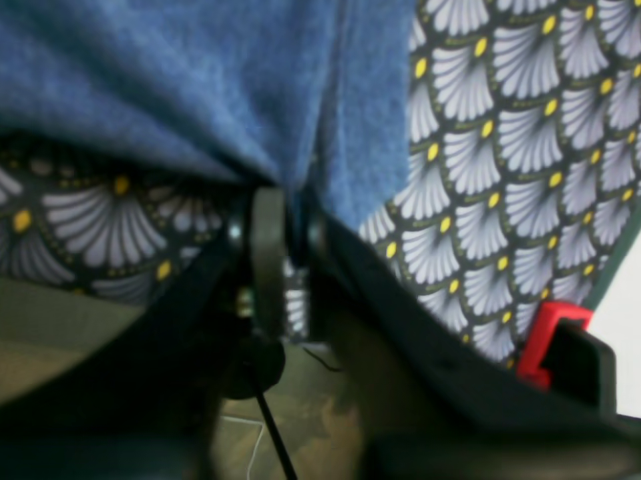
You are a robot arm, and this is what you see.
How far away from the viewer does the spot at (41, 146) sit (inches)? Around 3.5 in.
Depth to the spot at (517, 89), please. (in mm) Around 146 mm.
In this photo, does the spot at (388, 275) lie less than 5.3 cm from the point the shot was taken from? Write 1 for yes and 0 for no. 0
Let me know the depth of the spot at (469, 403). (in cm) Around 5.2 cm.
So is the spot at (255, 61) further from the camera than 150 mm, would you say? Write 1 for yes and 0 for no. 0
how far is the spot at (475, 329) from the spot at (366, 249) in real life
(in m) Around 0.112 m.
